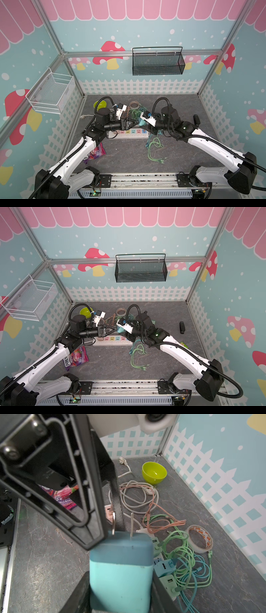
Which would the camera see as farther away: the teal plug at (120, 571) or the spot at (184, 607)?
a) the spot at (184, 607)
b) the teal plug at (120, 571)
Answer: a)
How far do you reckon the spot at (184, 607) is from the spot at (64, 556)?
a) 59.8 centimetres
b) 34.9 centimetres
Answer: b)
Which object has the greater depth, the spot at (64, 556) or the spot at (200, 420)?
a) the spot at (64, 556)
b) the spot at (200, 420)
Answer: b)
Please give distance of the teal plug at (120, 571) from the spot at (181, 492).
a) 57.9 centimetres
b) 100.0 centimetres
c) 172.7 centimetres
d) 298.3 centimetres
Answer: a)
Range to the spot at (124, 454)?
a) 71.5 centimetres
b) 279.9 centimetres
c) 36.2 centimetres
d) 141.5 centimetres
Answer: a)
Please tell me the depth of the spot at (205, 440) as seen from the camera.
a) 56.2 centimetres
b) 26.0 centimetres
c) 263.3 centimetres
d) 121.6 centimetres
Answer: a)
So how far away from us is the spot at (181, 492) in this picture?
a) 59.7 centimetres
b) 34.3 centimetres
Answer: a)
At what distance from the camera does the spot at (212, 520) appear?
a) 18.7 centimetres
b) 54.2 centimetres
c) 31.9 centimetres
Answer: b)
